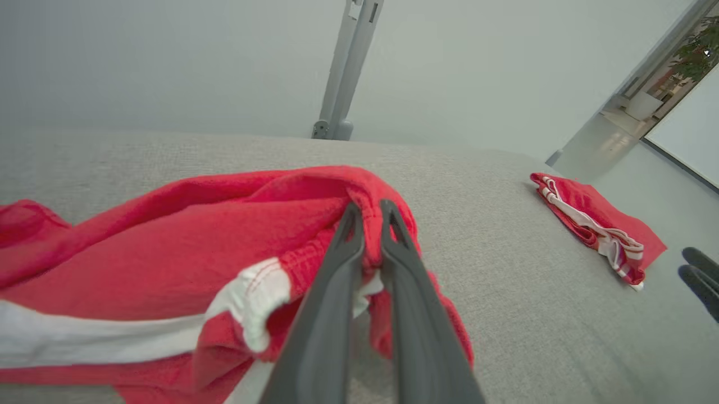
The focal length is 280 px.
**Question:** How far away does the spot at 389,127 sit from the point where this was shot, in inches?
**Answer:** Roughly 30.2 in

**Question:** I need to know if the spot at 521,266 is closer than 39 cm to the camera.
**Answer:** Yes

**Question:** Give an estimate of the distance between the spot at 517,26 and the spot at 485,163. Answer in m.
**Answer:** Roughly 0.435 m

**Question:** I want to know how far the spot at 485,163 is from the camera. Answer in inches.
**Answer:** Roughly 19.0 in

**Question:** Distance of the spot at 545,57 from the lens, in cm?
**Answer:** Roughly 75.8 cm

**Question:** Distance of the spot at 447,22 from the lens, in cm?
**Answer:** Roughly 60.3 cm

